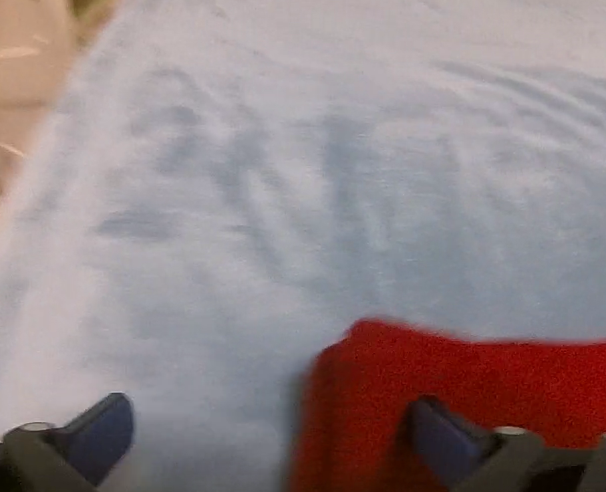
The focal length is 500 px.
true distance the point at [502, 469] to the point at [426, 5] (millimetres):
533
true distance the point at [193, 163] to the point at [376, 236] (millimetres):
125
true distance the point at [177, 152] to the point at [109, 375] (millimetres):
157
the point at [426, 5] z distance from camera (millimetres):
499
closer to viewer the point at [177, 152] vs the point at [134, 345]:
point at [134, 345]
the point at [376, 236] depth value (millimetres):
296
